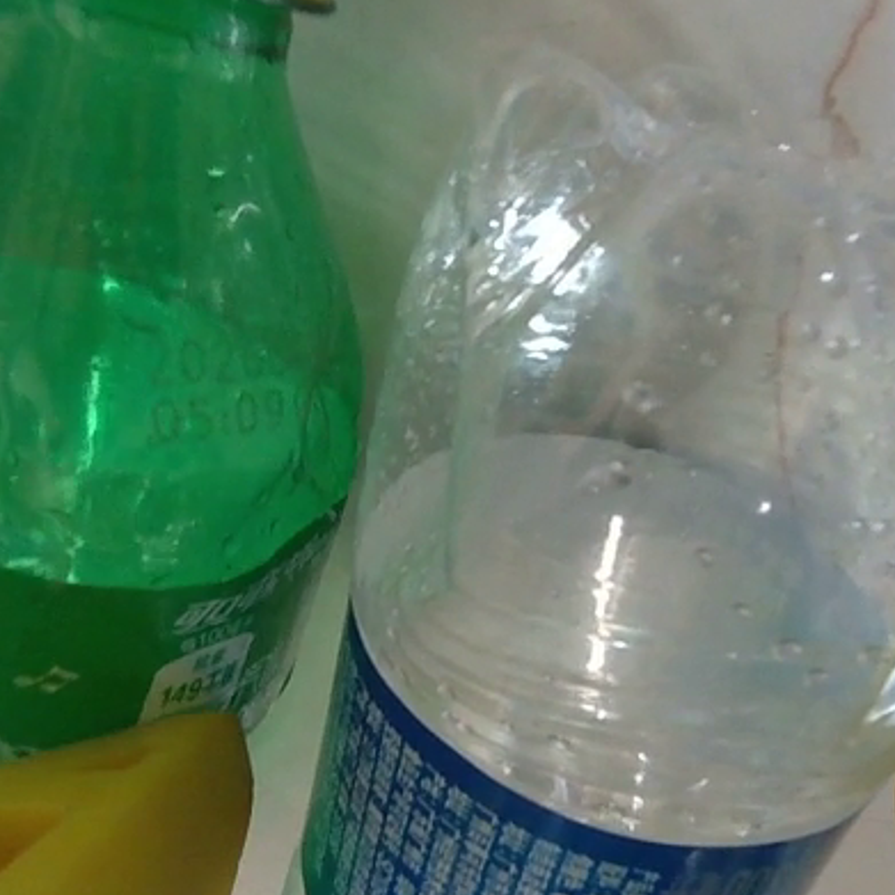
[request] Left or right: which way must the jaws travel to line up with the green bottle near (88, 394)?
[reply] left
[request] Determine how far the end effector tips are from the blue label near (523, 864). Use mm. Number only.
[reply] 26
